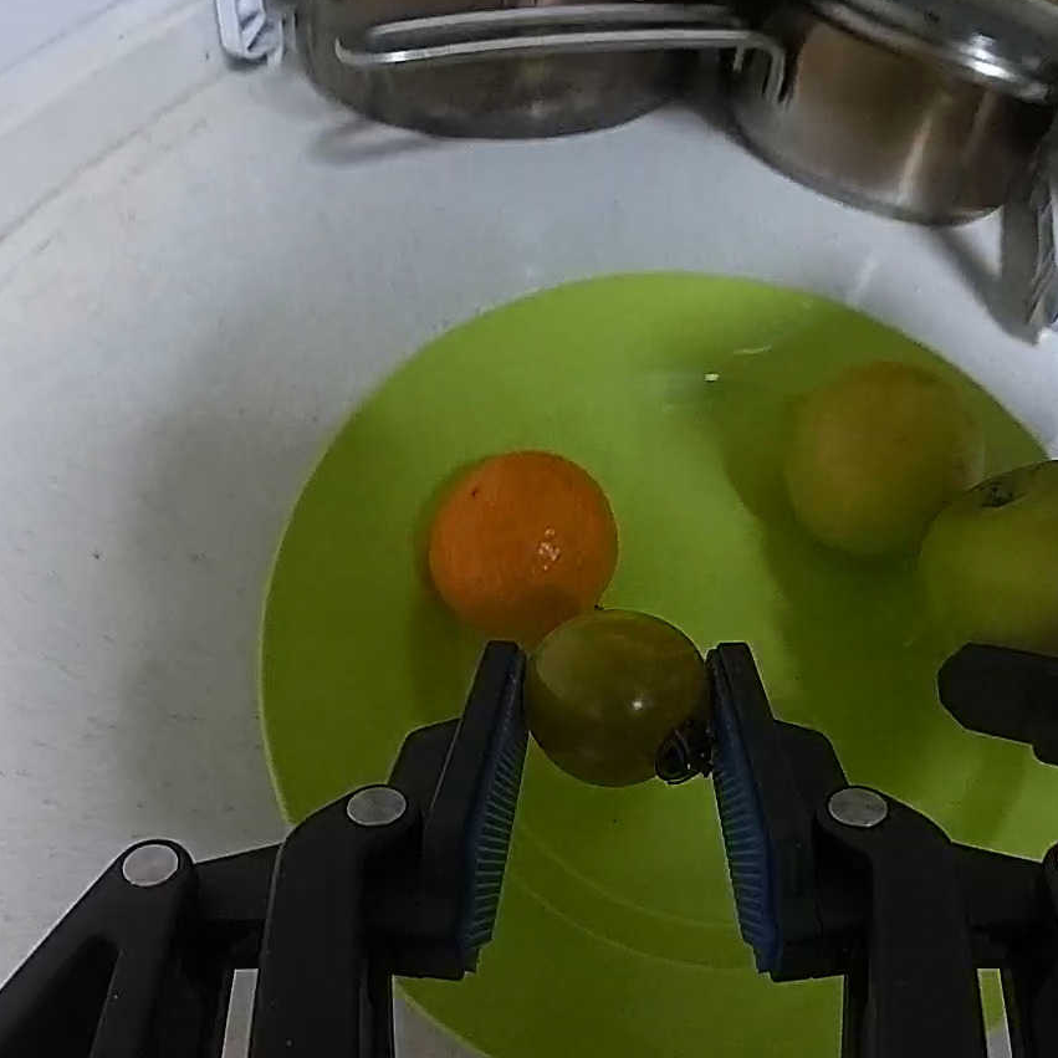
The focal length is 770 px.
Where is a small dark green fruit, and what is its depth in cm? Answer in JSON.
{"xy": [616, 711], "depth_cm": 10.4}
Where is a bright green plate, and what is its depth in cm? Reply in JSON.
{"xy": [625, 945], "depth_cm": 13.1}
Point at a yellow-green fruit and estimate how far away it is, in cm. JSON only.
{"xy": [877, 456], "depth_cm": 16.7}
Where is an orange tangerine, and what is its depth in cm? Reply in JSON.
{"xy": [522, 543], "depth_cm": 14.9}
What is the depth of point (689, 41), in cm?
24.2
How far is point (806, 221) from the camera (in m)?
0.288
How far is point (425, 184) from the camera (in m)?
0.273
